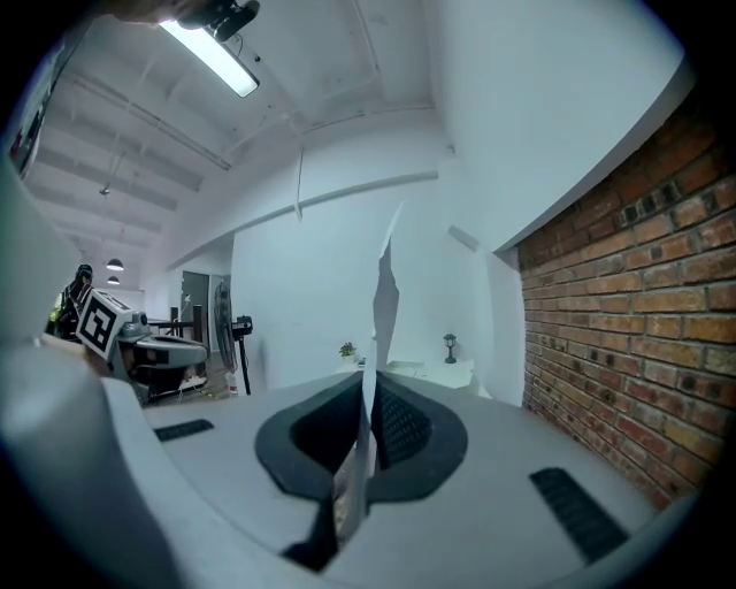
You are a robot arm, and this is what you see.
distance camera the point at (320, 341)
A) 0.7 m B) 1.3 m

B

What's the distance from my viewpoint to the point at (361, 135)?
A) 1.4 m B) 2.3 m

A

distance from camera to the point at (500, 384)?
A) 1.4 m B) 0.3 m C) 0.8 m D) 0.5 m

C

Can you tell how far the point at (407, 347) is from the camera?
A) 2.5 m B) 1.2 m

B

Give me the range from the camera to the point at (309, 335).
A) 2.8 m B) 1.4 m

B

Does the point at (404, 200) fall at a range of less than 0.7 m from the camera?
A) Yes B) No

B

